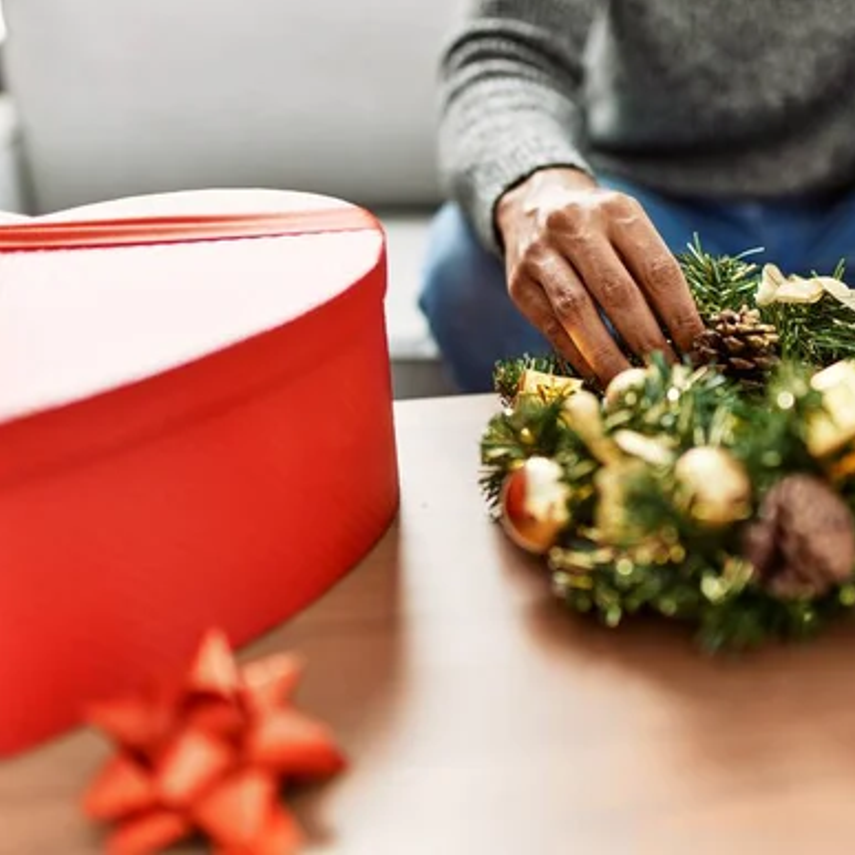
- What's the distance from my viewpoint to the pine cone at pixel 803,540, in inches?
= 30.5
